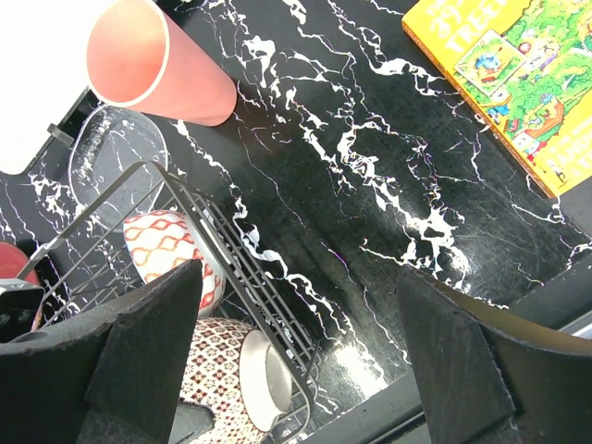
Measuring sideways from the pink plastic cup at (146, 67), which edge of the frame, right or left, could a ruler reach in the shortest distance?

left

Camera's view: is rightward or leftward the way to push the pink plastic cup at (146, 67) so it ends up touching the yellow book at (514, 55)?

rightward

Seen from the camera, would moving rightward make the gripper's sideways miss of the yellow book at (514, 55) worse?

no

